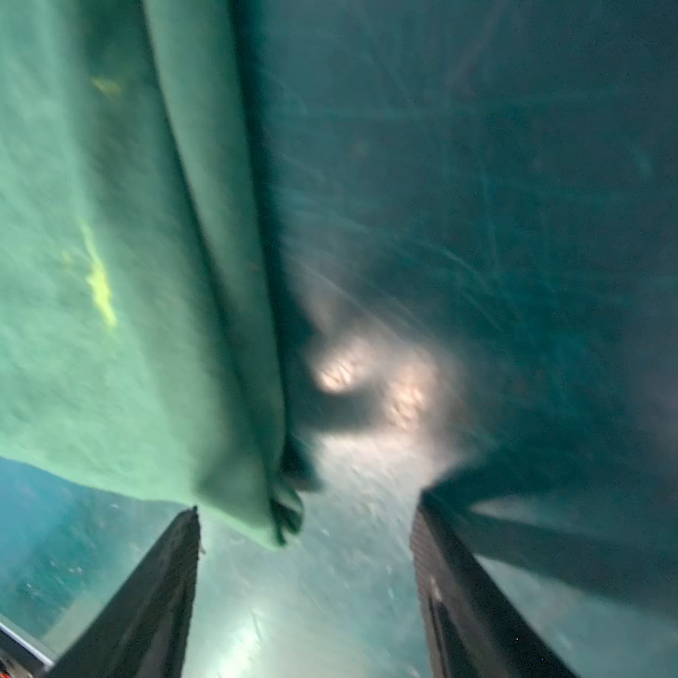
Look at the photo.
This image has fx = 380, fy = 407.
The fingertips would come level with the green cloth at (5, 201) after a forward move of 32 millimeters.
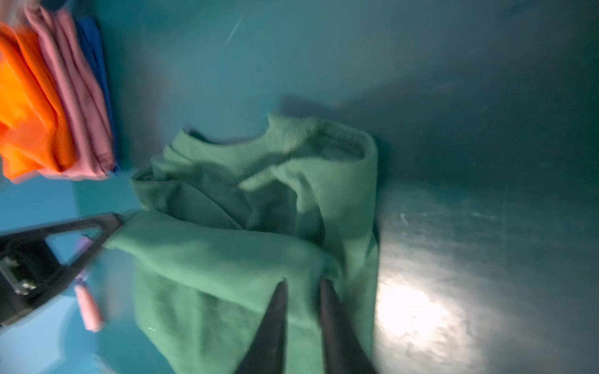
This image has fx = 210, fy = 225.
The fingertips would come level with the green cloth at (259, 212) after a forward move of 75 millimeters.
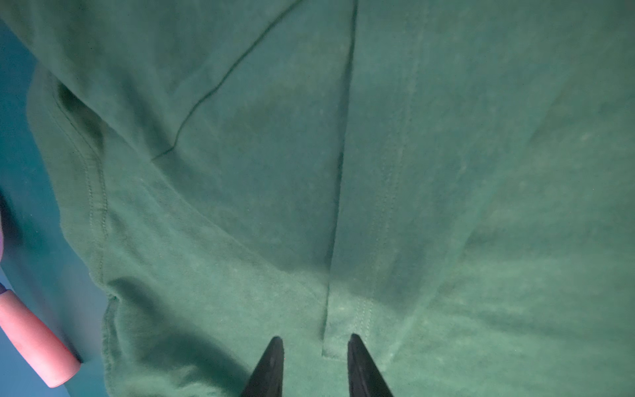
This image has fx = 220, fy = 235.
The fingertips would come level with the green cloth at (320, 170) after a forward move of 42 millimeters.
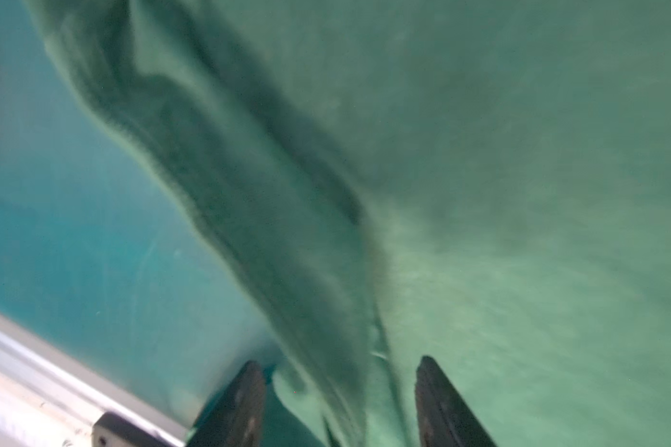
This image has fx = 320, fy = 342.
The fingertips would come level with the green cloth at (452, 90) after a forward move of 44 millimeters.
